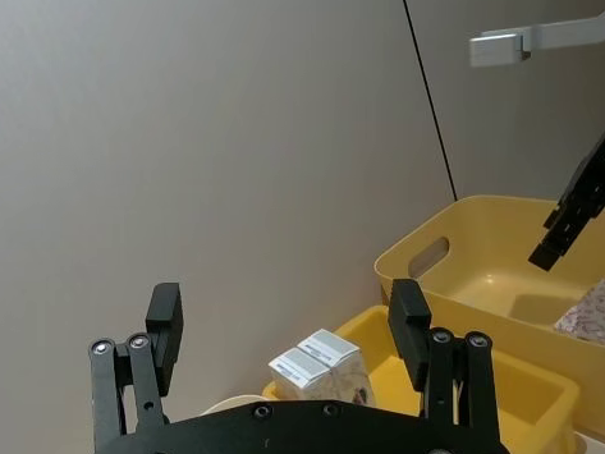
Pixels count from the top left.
Operator: Could you check which is nearer to the camera, the spot at pixel (235,260) or the spot at pixel (510,49)? Reply in plain English.
Robot: In the comparison between the spot at pixel (235,260) and the spot at pixel (510,49), the closer to the camera is the spot at pixel (510,49).
Operator: Tell me how far into the scene the spot at pixel (178,142) sits, measured from the camera. Use cm. Reply in plain English.
Robot: The picture puts the spot at pixel (178,142) at a depth of 45.6 cm.
Operator: Seen from the camera, which is farther off, the spot at pixel (457,78) or the spot at pixel (589,393)? Reply in plain English.
Robot: Between the spot at pixel (589,393) and the spot at pixel (457,78), the one that lies farther from the camera is the spot at pixel (457,78).
Operator: Could you estimate how far the spot at pixel (532,348) is from the camera? Use cm. Reply in plain English.
Robot: The spot at pixel (532,348) lies at roughly 44.9 cm from the camera.
Operator: Estimate depth: the spot at pixel (376,435). Use cm. Reply in plain English.
Robot: The distance between the camera and the spot at pixel (376,435) comes out to 12.4 cm.
Operator: Length of the straight line joining the spot at pixel (235,260) and the spot at pixel (589,393)? Use cm. Reply in plain English.
Robot: distance from the spot at pixel (235,260) to the spot at pixel (589,393) is roughly 32.9 cm
